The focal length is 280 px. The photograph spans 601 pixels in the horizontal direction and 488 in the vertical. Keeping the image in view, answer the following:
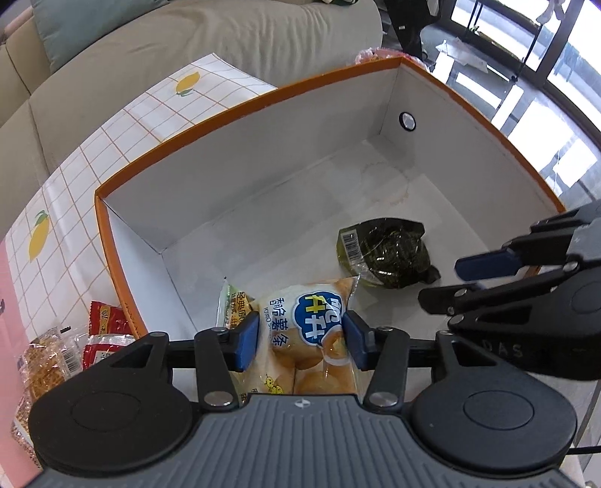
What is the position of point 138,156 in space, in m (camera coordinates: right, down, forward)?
(-0.220, -0.128, 0.313)

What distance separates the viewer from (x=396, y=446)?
0.045m

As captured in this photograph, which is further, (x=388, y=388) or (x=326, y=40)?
(x=326, y=40)

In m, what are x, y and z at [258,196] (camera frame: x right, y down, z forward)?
(-0.045, -0.056, 0.277)

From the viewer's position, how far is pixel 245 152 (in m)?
0.217

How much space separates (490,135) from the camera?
18.7cm

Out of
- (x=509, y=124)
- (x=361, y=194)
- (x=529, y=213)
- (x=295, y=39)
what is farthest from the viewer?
(x=509, y=124)

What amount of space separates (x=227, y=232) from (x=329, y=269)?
104 mm

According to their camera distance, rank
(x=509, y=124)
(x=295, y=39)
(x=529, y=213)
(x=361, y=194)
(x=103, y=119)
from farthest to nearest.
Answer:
(x=509, y=124) > (x=295, y=39) > (x=103, y=119) > (x=361, y=194) > (x=529, y=213)

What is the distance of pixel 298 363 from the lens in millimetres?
130

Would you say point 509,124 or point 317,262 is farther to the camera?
point 509,124

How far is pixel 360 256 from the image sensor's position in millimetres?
237

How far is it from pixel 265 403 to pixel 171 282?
0.712 ft

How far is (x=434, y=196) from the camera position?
0.285 m

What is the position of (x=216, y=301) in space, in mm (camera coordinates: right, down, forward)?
(-77, 45, 241)

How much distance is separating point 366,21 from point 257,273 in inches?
34.32

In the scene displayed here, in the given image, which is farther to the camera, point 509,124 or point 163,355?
point 509,124

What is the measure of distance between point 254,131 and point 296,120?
1.60 inches

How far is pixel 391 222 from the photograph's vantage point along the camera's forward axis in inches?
9.36

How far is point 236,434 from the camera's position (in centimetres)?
4.9

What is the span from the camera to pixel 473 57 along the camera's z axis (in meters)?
1.162

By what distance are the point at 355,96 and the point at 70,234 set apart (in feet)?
1.229

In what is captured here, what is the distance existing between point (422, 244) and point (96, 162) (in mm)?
434
